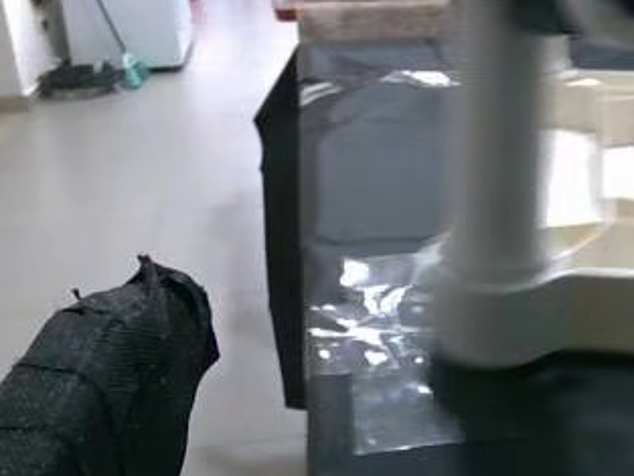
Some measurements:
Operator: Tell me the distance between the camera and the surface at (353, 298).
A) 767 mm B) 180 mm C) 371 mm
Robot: C) 371 mm
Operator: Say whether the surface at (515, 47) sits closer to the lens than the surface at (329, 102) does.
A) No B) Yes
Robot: B) Yes
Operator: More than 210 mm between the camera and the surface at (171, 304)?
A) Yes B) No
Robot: B) No
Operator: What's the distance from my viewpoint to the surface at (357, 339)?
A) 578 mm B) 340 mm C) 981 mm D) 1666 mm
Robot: B) 340 mm
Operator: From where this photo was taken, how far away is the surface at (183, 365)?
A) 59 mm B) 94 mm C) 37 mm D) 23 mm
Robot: B) 94 mm
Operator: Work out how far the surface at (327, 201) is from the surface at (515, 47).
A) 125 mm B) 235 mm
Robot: B) 235 mm
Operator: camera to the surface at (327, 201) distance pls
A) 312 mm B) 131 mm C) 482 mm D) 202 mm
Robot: C) 482 mm
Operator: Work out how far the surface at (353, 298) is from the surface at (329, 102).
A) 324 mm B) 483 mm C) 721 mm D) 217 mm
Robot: A) 324 mm
